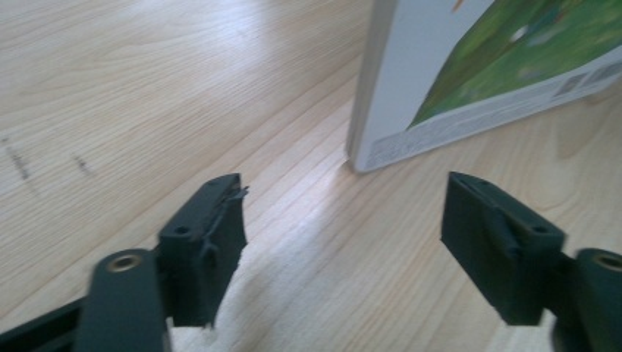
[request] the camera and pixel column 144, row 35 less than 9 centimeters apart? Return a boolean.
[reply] false
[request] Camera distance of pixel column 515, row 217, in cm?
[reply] Estimated at 7.1 centimeters.
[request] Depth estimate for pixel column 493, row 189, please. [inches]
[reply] Roughly 3.3 inches.
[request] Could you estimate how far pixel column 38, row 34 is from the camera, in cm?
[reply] 19.4 centimeters, roughly.
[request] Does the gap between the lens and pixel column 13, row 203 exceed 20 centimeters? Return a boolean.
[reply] false
